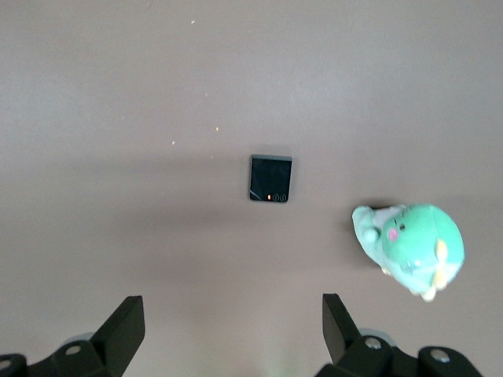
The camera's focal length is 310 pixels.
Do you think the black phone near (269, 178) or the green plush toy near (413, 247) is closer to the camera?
The green plush toy
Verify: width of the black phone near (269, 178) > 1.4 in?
Yes
